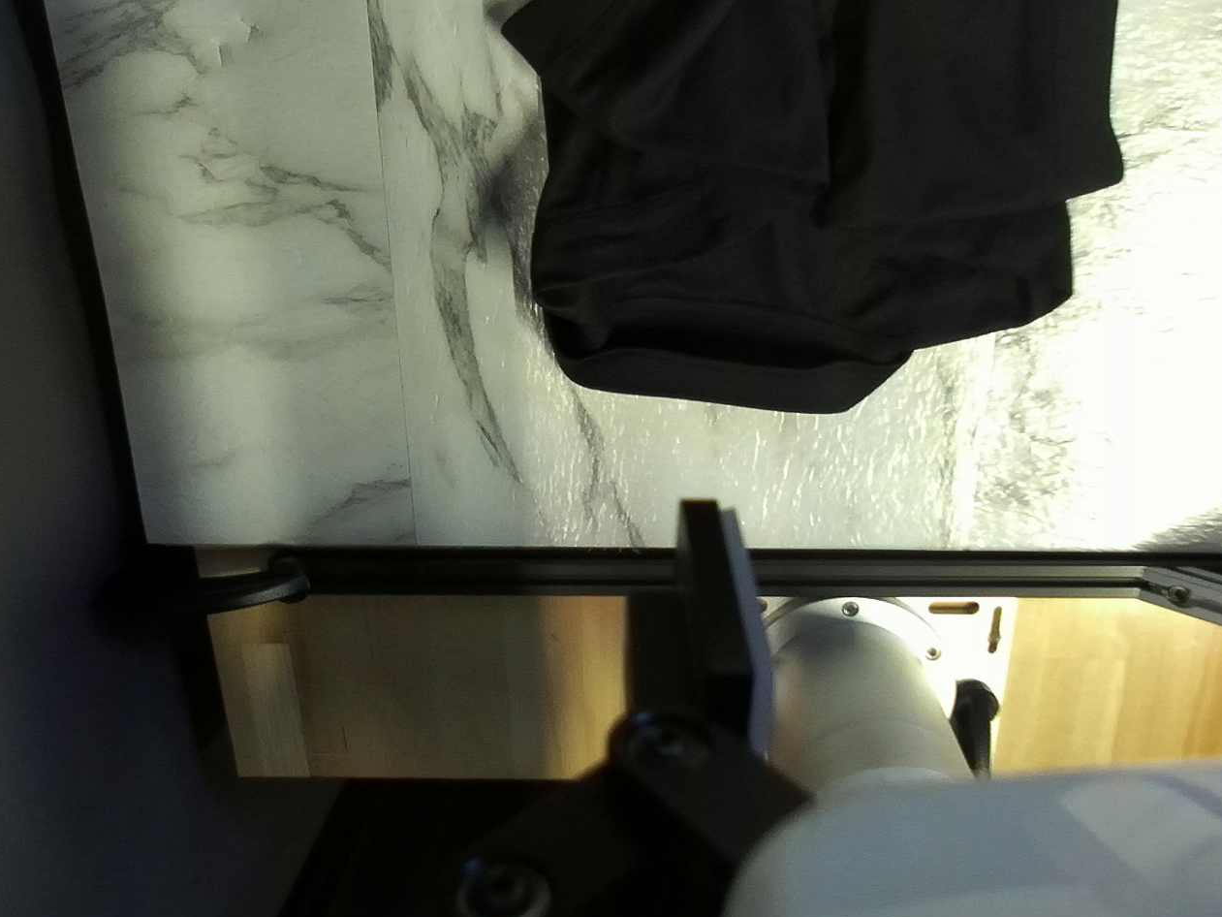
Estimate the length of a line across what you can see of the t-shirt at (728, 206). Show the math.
True span ≈ 24.8 cm
Opposite edges: (539, 206), (1065, 206)
Apparent span = 1065 − 539 = 526 px
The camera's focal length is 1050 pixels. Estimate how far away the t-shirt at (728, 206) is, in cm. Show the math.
Depth = focal length × true span / apparent span = 1050 × 24.8 / 526 = 49.5 cm
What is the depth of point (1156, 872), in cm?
6.9
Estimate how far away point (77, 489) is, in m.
0.569
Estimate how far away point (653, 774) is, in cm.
9.8
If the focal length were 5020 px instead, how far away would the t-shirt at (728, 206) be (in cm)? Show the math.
Depth = focal length × true span / apparent span = 5020 × 24.8 / 526 = 236.7 cm
